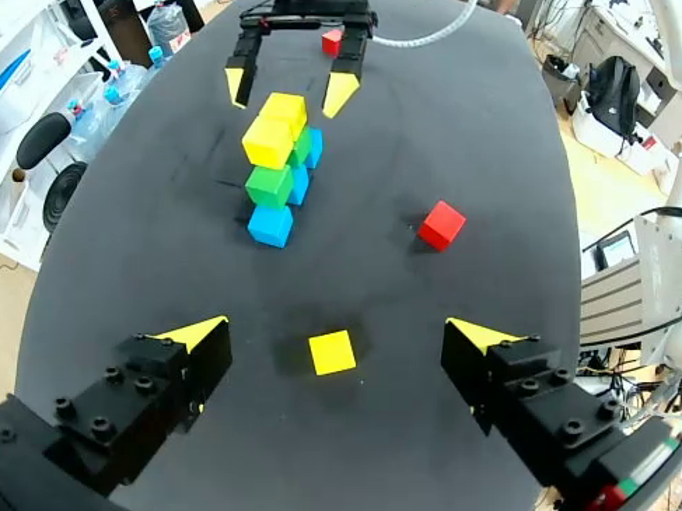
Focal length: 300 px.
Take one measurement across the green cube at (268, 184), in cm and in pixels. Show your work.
Actual size ≈ 3.2 cm
Opposite edges: (268, 168), (270, 205)
Size in the image = √((270 − 268)² + (205 − 168)²) = 37 px
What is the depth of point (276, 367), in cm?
22.8
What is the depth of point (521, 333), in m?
0.232
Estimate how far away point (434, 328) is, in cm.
24.1
